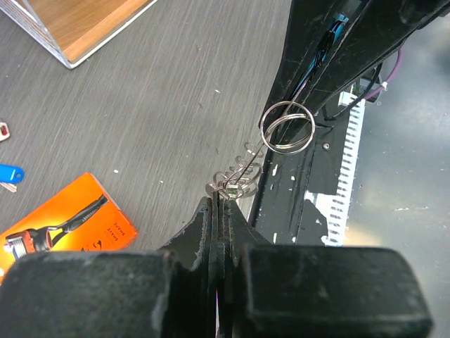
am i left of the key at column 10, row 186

no

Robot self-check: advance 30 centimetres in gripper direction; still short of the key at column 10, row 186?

no

